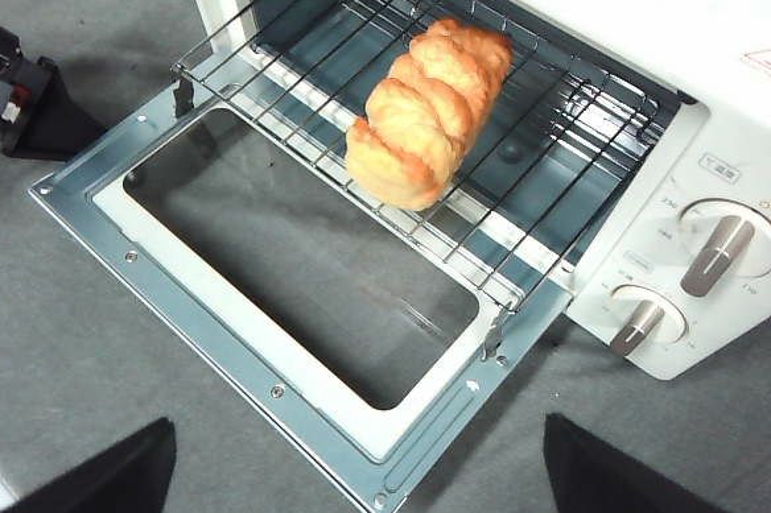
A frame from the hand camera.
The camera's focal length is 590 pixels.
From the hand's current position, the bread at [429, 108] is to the right.
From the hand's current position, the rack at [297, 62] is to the left.
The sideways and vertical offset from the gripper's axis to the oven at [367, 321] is 0.5cm to the right and 8.2cm down.
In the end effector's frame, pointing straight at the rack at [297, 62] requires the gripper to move up.
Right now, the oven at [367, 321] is 25.5cm from the gripper tips.
